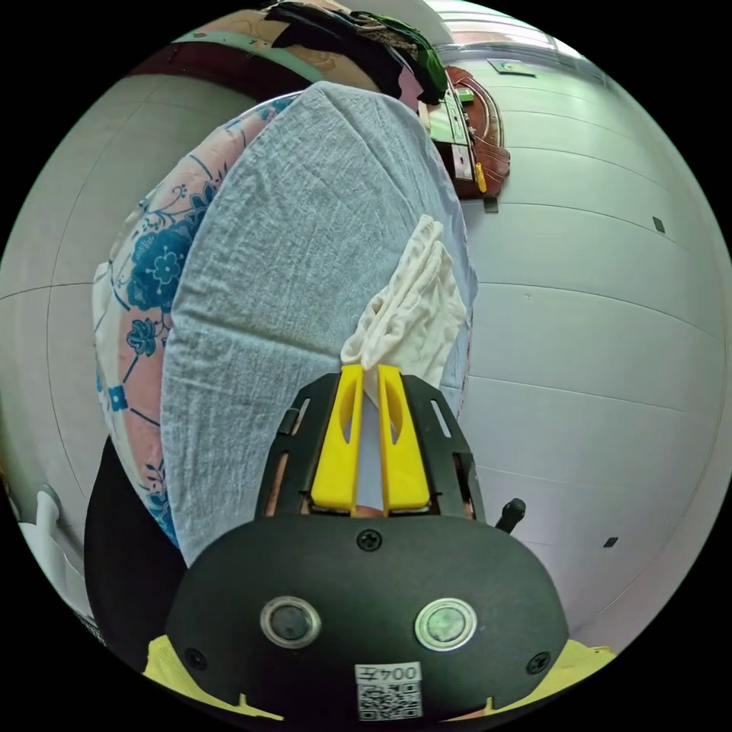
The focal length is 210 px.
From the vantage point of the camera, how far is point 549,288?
3.615 ft

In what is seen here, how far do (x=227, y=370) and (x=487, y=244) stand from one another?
5.964 ft

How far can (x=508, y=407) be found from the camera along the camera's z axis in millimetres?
1357

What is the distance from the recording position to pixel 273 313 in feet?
0.549

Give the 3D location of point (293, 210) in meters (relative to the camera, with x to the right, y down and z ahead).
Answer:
(-0.070, -0.152, 0.159)

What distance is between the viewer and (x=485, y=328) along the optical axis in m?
1.407

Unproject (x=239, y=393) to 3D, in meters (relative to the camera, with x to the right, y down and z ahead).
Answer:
(-0.101, 0.015, 0.152)

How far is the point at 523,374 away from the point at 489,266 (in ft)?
2.702

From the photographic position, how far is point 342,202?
209 millimetres

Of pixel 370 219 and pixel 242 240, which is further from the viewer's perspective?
pixel 370 219

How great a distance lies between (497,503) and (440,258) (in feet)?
6.382

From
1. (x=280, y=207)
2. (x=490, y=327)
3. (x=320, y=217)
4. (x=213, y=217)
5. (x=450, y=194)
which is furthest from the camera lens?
(x=490, y=327)

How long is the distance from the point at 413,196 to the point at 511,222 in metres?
1.473

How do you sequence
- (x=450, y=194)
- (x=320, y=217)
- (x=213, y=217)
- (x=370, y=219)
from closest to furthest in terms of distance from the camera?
(x=213, y=217)
(x=320, y=217)
(x=370, y=219)
(x=450, y=194)

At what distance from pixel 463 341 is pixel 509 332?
0.569m

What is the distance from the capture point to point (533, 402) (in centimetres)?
125.5

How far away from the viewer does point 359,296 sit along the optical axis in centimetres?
26.7

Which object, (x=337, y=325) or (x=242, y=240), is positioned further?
(x=337, y=325)

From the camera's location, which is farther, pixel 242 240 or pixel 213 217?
pixel 242 240

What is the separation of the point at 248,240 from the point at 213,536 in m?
0.256

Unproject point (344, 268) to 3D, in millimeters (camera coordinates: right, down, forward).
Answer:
(-28, -123, 234)

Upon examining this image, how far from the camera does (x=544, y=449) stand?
122.1 cm

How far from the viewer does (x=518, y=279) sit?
122.6 centimetres
